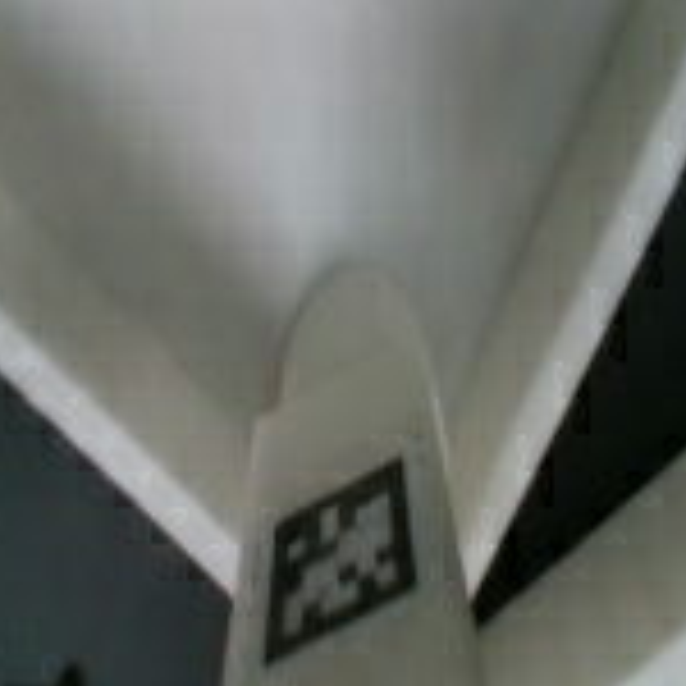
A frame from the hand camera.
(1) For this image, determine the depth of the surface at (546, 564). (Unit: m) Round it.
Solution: 0.17 m
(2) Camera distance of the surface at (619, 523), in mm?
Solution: 169 mm
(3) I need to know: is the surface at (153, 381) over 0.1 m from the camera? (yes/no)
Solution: yes
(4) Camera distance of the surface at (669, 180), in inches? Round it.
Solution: 5 in
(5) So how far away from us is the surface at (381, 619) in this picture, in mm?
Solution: 90 mm
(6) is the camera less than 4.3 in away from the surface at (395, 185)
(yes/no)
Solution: no
